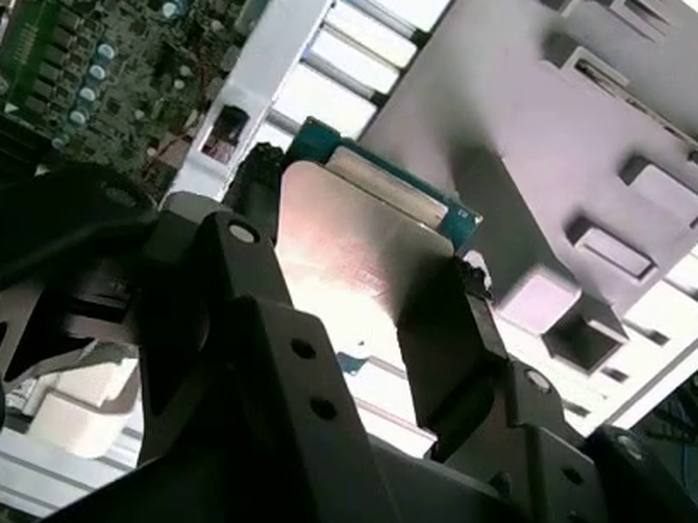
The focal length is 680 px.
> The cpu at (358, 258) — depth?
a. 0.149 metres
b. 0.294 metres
a
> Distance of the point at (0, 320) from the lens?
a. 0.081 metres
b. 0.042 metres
a
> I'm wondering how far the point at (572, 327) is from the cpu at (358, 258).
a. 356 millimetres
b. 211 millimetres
a
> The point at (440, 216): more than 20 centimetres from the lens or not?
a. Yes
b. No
b
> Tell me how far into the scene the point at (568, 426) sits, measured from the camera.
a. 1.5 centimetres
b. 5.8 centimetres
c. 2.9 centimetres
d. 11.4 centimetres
d
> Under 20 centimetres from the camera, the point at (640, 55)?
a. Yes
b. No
b
